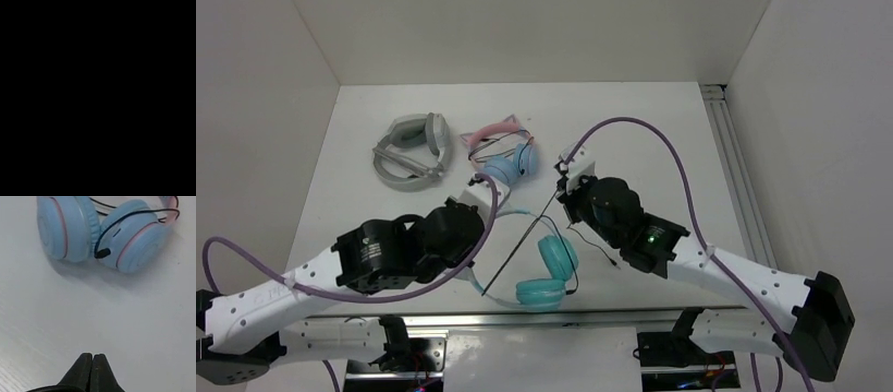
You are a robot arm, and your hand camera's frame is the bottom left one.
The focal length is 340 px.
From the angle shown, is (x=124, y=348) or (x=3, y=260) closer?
(x=124, y=348)

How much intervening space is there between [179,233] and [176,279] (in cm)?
7.1

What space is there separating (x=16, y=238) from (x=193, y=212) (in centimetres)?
24.5

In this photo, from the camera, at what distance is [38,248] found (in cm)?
42.5

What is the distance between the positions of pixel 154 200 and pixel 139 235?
0.454 feet

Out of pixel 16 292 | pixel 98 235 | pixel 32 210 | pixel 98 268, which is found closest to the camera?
pixel 98 235

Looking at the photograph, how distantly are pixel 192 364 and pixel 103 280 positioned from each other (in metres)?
0.143

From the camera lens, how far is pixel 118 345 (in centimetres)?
38.1

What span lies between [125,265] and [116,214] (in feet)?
0.180

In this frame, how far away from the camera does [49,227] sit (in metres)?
0.366

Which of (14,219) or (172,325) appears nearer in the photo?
(172,325)

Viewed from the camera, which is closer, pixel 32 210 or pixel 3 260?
pixel 3 260

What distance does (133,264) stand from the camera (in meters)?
0.384

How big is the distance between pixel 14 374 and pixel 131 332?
0.447 ft

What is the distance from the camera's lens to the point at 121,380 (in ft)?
1.193

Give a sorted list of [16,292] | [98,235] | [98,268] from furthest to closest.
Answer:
[98,268], [16,292], [98,235]

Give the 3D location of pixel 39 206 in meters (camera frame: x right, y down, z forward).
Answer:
(-0.064, -0.097, 0.386)

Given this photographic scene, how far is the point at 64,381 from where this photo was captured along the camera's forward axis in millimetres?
107

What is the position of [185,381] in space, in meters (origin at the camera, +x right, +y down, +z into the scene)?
(0.098, 0.098, 0.371)

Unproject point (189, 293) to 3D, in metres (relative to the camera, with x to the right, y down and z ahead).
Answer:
(0.113, -0.001, 0.423)

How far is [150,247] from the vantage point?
38.0 cm

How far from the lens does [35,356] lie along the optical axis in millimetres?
364

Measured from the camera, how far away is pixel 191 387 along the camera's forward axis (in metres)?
0.369
